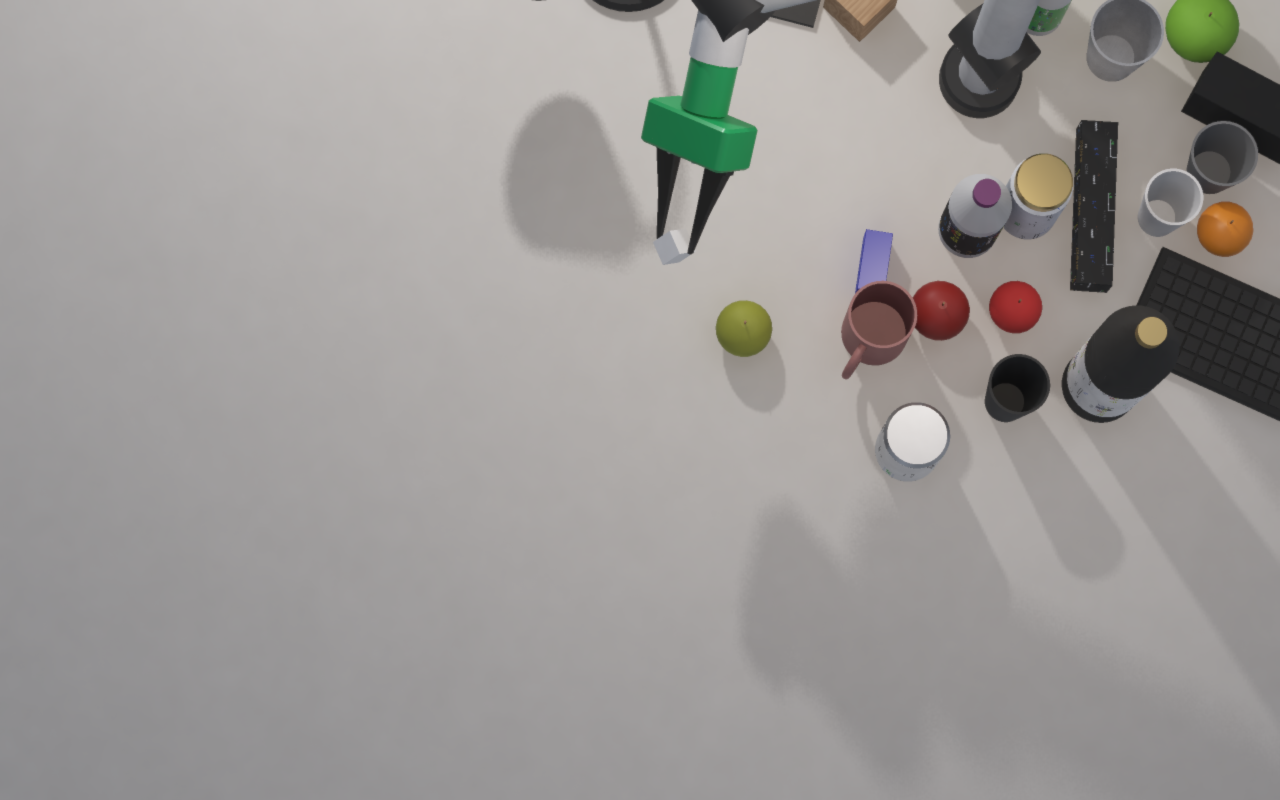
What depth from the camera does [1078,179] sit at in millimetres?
3005

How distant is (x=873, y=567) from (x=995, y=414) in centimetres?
22.1

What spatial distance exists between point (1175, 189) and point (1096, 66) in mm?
171

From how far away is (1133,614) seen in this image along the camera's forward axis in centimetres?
295.2

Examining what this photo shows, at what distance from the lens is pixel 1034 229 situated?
297.3 centimetres

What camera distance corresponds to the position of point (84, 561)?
296.1 cm

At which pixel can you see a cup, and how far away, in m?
[1123,38], 3.064 m

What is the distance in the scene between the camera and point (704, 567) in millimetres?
2960

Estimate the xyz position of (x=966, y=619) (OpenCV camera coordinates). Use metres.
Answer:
(0.369, 0.248, 2.950)

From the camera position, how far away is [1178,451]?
2984mm

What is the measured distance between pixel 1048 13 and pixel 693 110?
52.6 cm

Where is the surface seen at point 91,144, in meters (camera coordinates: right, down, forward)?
(-0.640, -0.298, 3.045)

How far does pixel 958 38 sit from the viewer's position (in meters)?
2.91

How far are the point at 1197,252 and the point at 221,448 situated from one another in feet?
3.76

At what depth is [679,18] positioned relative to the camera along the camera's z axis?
3.07 meters
